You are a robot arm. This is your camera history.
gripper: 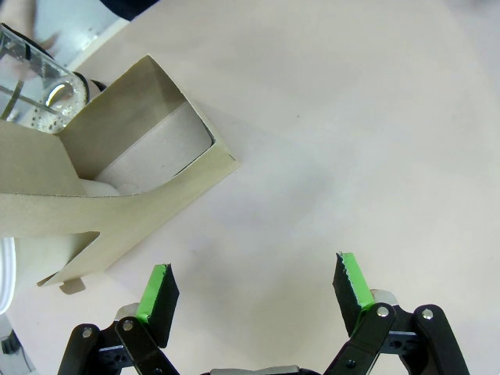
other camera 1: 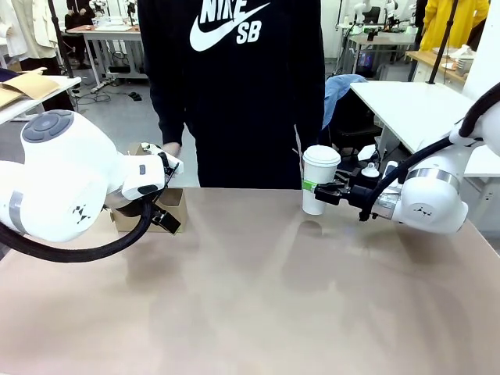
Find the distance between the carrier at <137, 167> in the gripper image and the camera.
26.2 cm
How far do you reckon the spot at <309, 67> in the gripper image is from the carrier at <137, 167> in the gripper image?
19.2 cm
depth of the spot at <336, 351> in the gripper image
22.2 cm
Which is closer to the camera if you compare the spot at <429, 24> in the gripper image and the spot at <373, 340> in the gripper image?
The spot at <373, 340> in the gripper image
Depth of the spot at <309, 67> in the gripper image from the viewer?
24.7 cm
